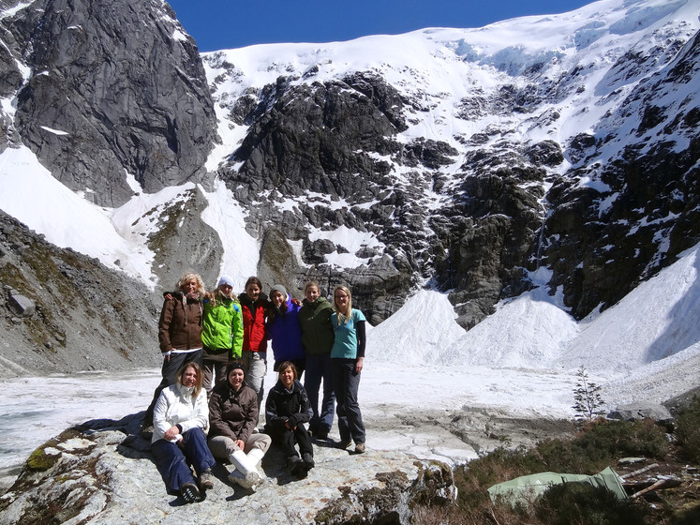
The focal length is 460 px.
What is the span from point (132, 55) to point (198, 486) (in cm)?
8850

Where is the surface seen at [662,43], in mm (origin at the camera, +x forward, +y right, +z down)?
(79036, 53534, -37537)

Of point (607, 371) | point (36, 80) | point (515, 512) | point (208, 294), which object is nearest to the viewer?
point (515, 512)

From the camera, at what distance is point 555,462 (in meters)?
8.48

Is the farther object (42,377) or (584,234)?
(584,234)

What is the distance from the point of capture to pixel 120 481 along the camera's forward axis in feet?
15.2

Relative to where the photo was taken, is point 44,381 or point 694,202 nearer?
point 44,381

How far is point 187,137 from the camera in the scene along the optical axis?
76.6 metres

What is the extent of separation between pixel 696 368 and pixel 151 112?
3100 inches

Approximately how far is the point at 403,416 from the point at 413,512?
9695 mm

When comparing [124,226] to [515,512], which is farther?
[124,226]

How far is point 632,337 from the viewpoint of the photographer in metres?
32.5

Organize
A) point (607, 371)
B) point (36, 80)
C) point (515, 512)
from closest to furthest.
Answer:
1. point (515, 512)
2. point (607, 371)
3. point (36, 80)

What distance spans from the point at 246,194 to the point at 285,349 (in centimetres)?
6544

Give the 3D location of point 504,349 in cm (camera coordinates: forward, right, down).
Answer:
(4068, 1363, 764)

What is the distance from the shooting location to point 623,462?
8202 mm

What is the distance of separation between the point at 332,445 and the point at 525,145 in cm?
7460

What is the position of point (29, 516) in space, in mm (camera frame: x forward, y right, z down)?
(4391, -3032, 2398)

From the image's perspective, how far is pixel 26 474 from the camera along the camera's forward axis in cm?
505

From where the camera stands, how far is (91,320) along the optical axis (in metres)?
31.8

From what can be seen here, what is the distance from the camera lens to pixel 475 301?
172 ft

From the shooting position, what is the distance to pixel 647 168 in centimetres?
5071

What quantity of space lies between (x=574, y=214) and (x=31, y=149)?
227 ft
